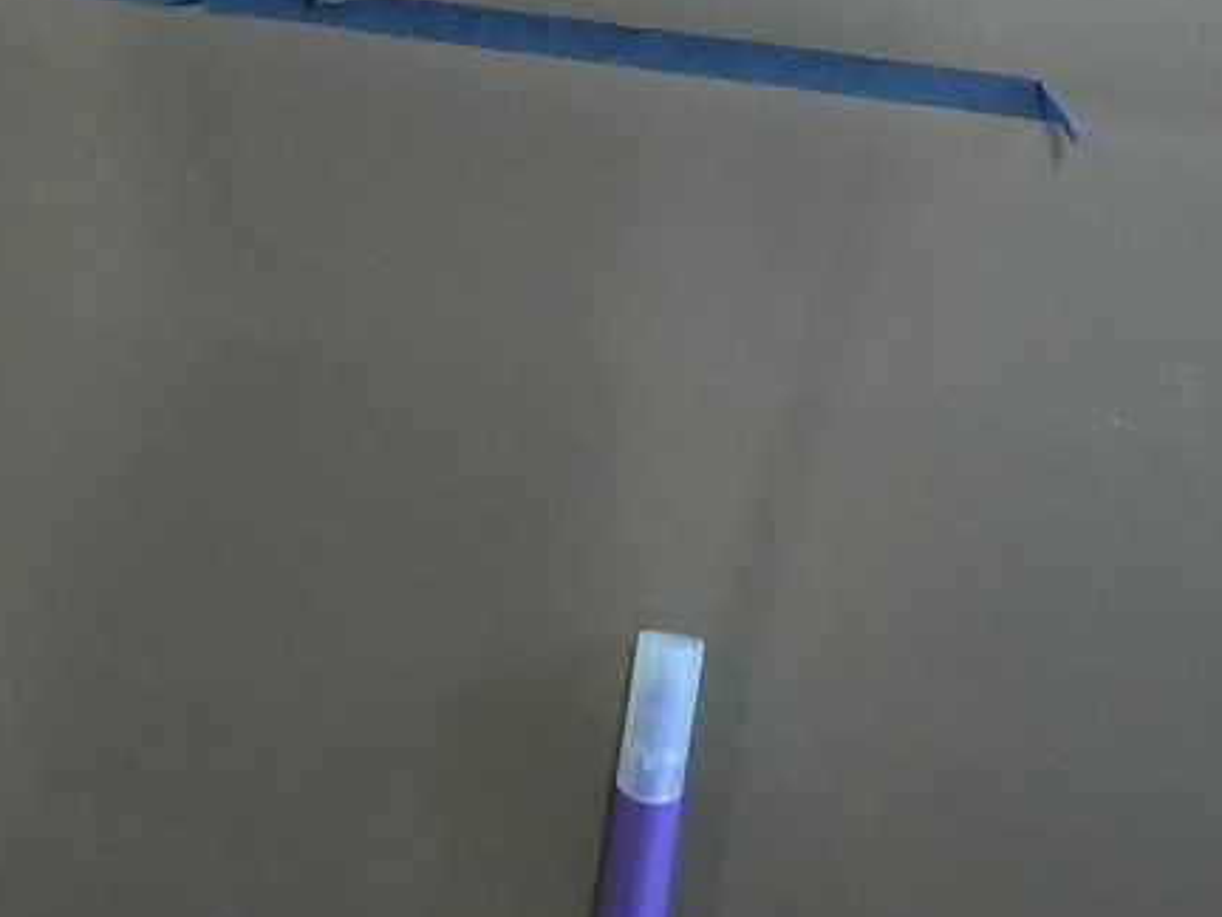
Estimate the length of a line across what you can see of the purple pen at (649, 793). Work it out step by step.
Real span ≈ 1.6 cm
Edge pixels: (613, 789), (681, 798)
Span in the image = √((681 - 613)² + (798 - 789)²) = 69 px
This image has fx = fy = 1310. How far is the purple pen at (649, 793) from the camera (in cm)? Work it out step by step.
Depth = focal length · real span / span in the image = 1310 · 1.6 / 69 = 30.4 cm
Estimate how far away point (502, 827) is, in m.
0.313
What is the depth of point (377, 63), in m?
0.319
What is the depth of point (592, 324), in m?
0.318
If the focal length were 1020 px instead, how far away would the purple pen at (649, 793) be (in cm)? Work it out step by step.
Depth = focal length · real span / span in the image = 1020 · 1.6 / 69 = 23.7 cm
